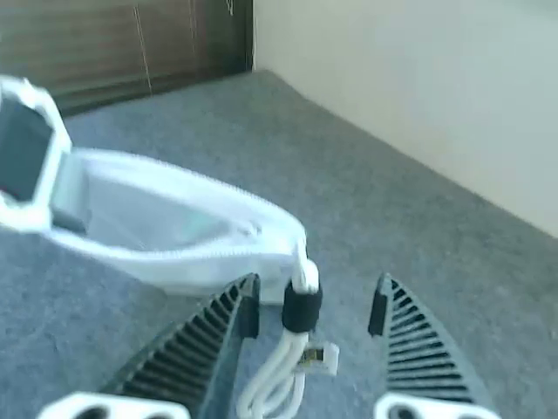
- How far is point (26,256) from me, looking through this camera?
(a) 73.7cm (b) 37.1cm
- (b) 37.1cm
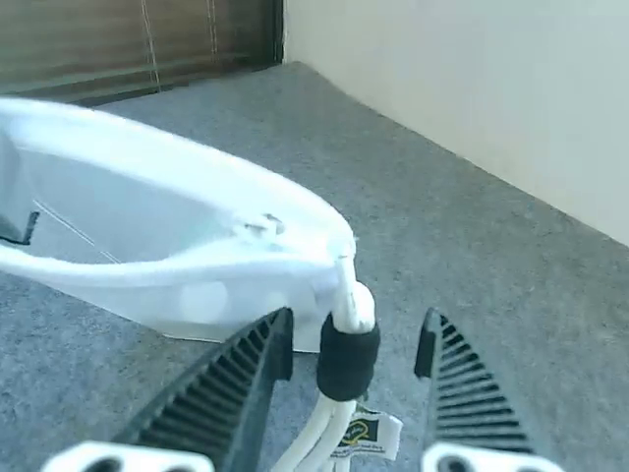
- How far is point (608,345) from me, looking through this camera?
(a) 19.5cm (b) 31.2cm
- (b) 31.2cm
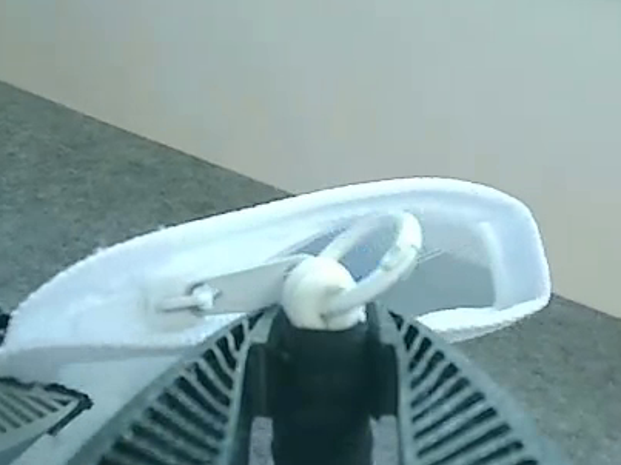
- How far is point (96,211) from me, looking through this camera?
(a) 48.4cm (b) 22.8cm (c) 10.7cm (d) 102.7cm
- (a) 48.4cm
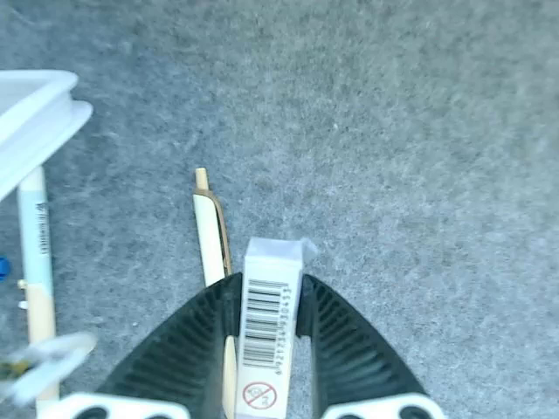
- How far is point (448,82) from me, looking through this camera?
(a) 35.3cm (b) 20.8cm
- (b) 20.8cm
